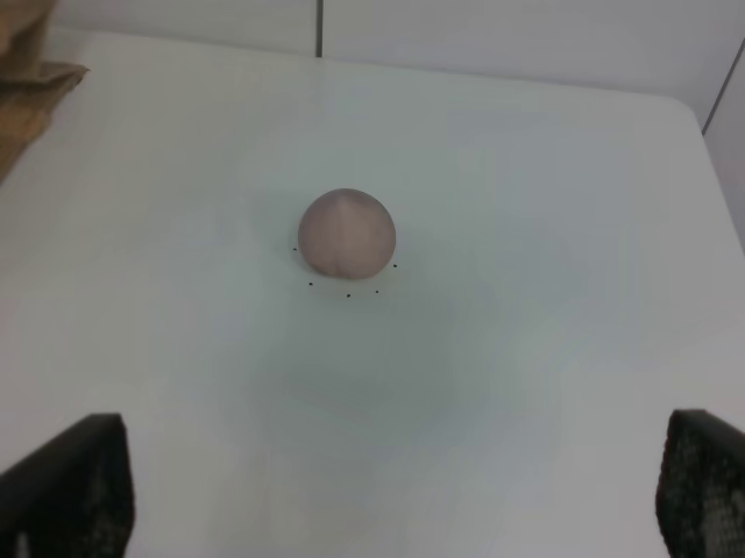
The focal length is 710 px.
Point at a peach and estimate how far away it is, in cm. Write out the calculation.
Location: (346, 235)
Opposite edges: (300, 226), (395, 241)
Size in the image = √((395 - 300)² + (241 - 226)²) = 96 px
Real size ≈ 6.7 cm
Distance from the camera = focal length · real size / size in the image = 710 · 6.7 / 96 = 49.6 cm
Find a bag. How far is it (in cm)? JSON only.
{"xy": [29, 77], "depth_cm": 58.9}
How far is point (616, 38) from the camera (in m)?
0.685
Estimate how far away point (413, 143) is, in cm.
62.3
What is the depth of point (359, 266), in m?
0.473
